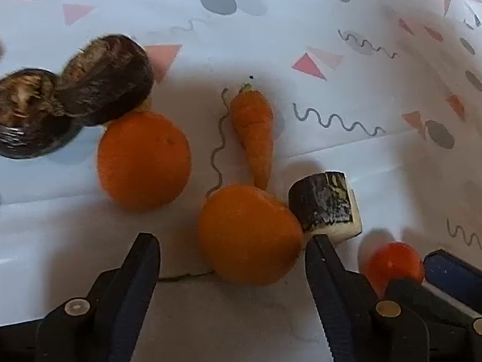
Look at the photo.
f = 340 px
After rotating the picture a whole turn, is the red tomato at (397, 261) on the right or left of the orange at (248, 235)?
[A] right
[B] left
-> A
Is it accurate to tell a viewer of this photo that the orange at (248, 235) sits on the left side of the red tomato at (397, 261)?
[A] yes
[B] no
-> A
